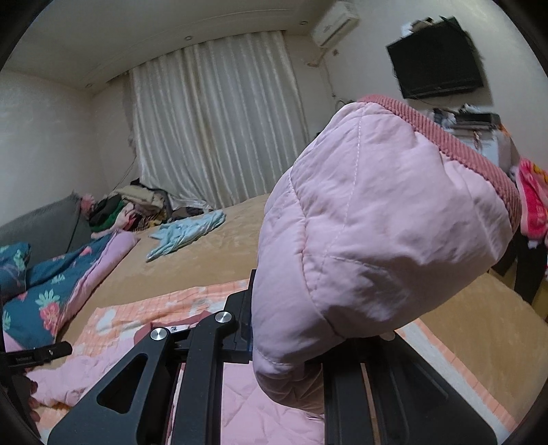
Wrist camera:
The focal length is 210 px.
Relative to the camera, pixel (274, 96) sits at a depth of 239 centimeters.
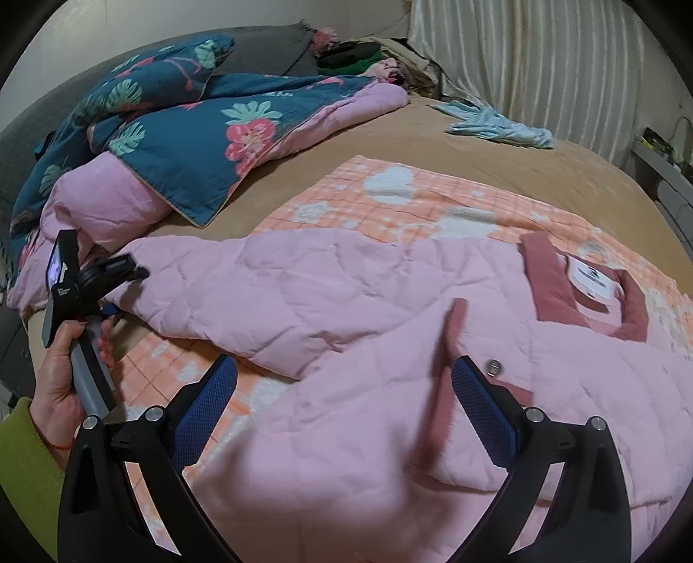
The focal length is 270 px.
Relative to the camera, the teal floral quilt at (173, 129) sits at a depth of 39 centimeters.
